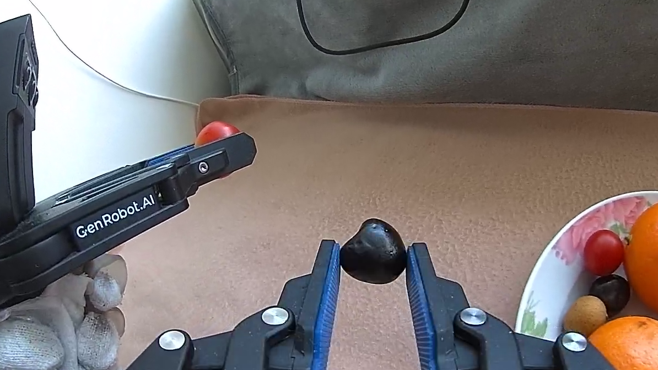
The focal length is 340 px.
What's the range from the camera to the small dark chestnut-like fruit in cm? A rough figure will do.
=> 12 cm
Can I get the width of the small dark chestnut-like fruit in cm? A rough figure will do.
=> 2 cm
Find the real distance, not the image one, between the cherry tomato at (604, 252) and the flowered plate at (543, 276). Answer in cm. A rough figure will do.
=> 4 cm
